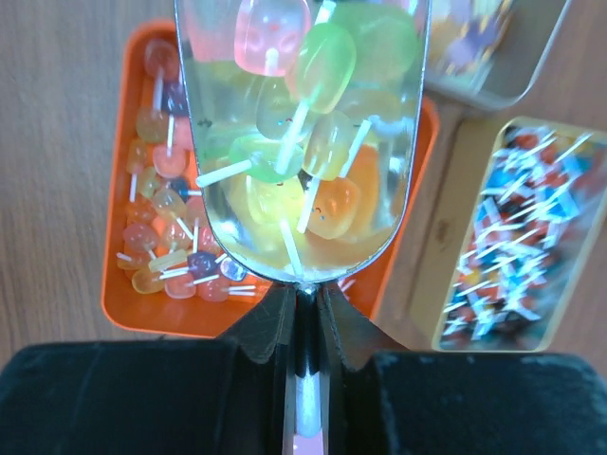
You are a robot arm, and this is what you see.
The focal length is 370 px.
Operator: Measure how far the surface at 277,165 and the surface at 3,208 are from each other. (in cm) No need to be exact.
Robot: 25 centimetres
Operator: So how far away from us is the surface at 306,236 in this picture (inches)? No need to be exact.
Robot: 4 inches
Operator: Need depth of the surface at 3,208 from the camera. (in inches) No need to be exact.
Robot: 10 inches
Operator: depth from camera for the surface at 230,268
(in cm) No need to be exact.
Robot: 29 centimetres
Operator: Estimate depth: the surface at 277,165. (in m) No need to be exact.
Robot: 0.10 metres
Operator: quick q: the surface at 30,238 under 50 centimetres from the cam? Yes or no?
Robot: yes
